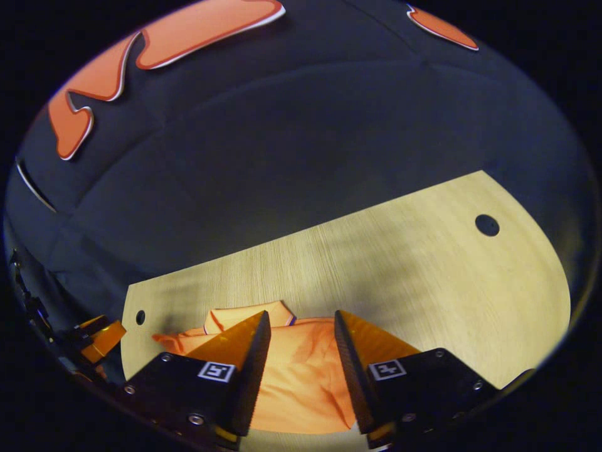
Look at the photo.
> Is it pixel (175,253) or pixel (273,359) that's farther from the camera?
Pixel (175,253).
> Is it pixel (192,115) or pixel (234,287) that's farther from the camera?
Pixel (234,287).
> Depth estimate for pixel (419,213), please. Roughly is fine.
Approx. 32 cm.
